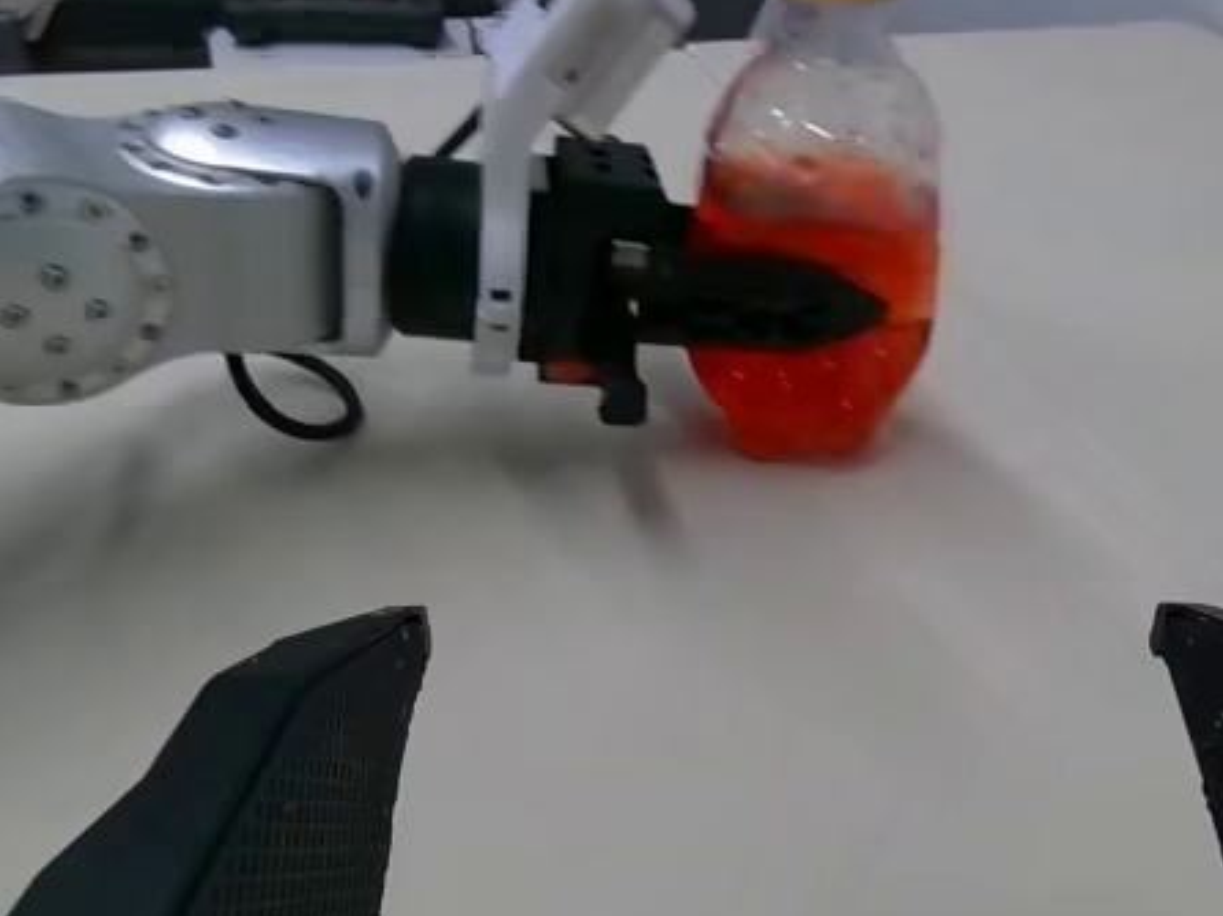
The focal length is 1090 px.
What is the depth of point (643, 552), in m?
0.302
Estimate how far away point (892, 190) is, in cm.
29.0
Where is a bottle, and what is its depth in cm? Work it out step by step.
Location: (824, 146)
Endpoints: (706, 179), (939, 183)
Size in the image = √((939 − 706)² + (183 − 179)²) = 233 px
Actual size ≈ 6.5 cm
Distance = focal length × actual size / size in the image = 1090 × 6.5 / 233 = 30.4 cm
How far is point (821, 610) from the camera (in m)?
0.288
